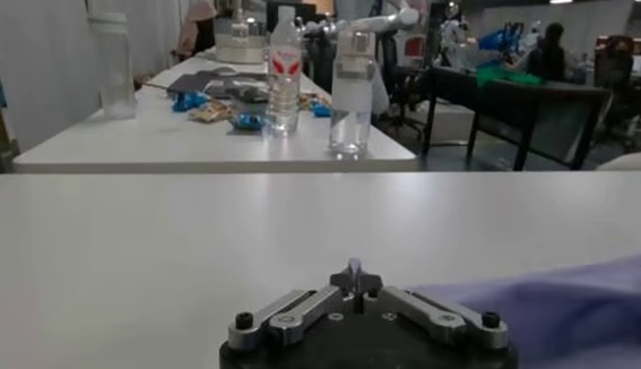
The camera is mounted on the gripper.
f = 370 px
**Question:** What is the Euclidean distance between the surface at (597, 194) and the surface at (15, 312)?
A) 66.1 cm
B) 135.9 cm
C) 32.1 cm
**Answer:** A

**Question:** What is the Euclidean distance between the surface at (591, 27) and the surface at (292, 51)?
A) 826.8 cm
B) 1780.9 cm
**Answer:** A

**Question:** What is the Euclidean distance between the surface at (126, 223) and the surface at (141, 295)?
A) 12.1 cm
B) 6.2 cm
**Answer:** A

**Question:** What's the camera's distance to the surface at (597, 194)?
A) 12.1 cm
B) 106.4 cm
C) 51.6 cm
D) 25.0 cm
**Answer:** C

